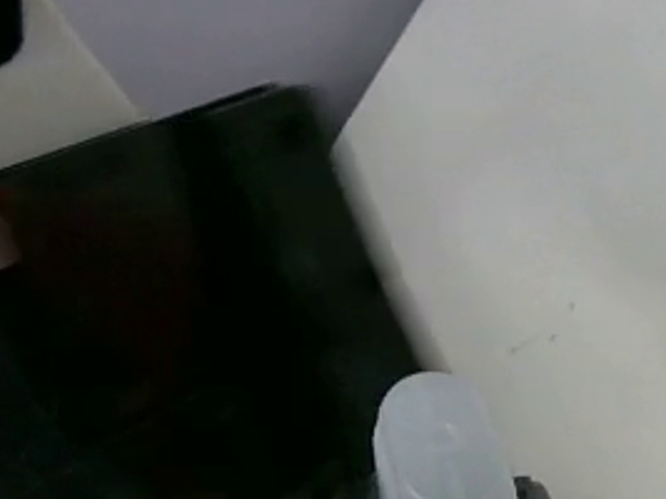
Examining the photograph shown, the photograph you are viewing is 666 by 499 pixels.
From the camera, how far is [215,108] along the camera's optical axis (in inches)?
7.60

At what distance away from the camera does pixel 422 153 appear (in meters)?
0.55

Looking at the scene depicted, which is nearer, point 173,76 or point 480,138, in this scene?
point 480,138

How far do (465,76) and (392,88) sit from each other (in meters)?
0.08

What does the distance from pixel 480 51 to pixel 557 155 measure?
0.11 metres

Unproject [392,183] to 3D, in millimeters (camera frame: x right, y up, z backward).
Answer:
(35, 37, -567)

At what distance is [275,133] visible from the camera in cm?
19.2

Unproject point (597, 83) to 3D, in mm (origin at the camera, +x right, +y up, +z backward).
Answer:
(119, 75, -440)

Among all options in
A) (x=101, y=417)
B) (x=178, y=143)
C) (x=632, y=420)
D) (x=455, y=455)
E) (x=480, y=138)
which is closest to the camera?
(x=455, y=455)

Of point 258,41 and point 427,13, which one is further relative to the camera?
point 258,41

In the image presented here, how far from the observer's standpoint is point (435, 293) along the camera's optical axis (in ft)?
1.61

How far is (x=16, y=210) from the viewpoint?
17.3 cm

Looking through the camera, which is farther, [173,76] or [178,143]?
[173,76]

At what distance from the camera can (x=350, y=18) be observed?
0.66 meters

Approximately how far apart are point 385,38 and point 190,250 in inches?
19.96

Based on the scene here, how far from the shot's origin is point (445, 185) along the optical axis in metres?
0.52

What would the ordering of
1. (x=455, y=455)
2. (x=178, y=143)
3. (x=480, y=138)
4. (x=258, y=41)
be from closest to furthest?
(x=455, y=455) < (x=178, y=143) < (x=480, y=138) < (x=258, y=41)

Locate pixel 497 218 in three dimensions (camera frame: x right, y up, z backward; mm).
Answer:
(79, 15, -468)

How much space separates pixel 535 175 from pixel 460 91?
0.331 ft

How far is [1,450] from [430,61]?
0.46 metres

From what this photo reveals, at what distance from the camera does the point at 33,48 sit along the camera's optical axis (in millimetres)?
189

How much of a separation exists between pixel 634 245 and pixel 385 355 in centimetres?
23.0

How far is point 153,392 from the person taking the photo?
175mm
